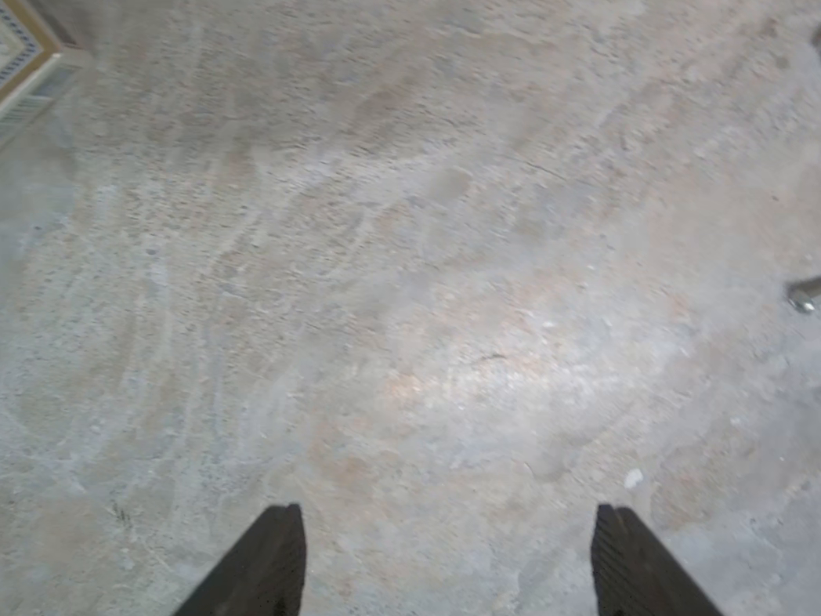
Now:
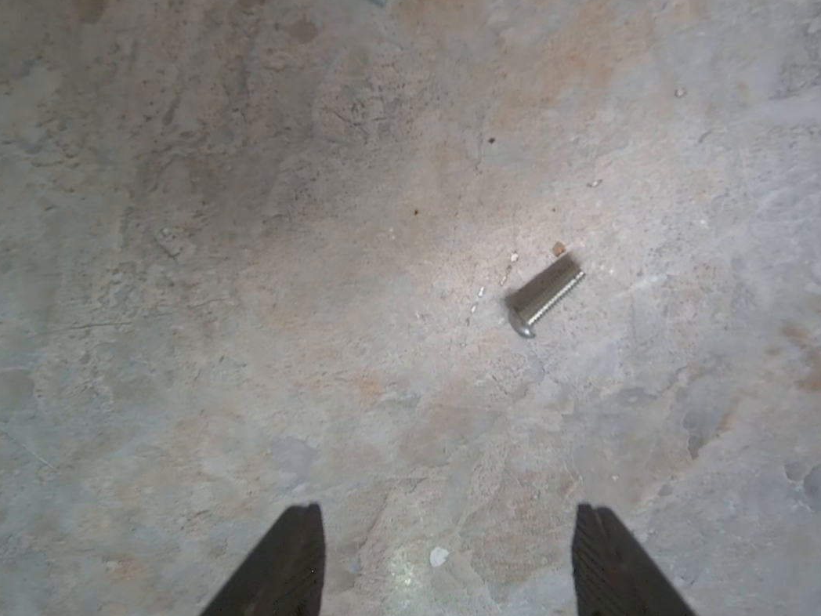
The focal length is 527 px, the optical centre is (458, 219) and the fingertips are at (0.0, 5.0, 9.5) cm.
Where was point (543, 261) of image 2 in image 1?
out of view
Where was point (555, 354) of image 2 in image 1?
[795, 338]
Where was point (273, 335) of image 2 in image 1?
[645, 236]
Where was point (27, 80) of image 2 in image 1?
[625, 0]
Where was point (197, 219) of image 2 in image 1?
[656, 134]
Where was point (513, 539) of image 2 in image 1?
[691, 485]
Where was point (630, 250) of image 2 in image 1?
out of view
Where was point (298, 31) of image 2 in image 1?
[779, 61]
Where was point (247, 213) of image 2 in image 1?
[685, 147]
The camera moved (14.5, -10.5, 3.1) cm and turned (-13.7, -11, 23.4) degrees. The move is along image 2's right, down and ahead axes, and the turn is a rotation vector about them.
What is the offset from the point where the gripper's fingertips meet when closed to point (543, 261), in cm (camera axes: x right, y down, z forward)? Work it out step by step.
Same point in image 1: out of view, so can't triangulate
Depth ≈ 14.1 cm
Right of the camera = (x - centre x) · depth / focal length = (543 - 458) · 14.1 / 527 = 2.3 cm
Down from the camera = (y - centre y) · depth / focal length = (261 - 219) · 14.1 / 527 = 1.1 cm
From the fingertips = (right, down, depth) - fingertips = (2.3, 1.1, 14.1) - (0.0, 5.0, 9.5) = (2.3, -3.9, 4.6) cm
Would the fingertips close on that exact spot? no
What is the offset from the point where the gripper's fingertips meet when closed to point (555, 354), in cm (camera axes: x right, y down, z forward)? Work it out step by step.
Same point in image 1: (795, 338)
Lens distortion: small
Without the rotation = (795, 338) rotated by (13.7, 11, -23.4) degrees = (958, 32)
Parallax in x = 958 - 555 = 403 px
Pixels from centre = 958 - 458 = 500 px
Depth = (focal length · move right - pixels from centre · move ahead) / parallax = (527 · 14.5 - 500 · 3.1) / 403 = (7641.5 - 1550) / 403 = 6091.5 / 403 = 15.1 cm
Right of the camera ≈ 2.8 cm
Down from the camera ≈ 3.6 cm
From the fingertips = (right, down, depth) - fingertips = (2.8, 3.6, 15.1) - (0.0, 5.0, 9.5) = (2.8, -1.4, 5.6) cm
Would the fingertips close on that exact spot? no
